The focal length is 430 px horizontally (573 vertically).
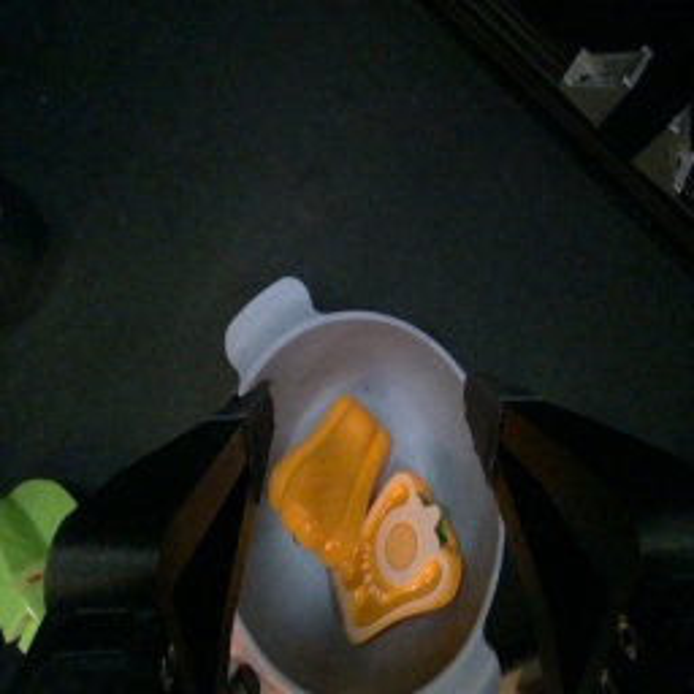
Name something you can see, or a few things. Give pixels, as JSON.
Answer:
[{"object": "blue-grey bowl", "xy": [418, 421]}]

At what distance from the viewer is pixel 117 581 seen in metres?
0.05

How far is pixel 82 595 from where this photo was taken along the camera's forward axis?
0.06m

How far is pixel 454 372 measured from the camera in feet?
0.59

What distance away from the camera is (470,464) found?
19.9 centimetres
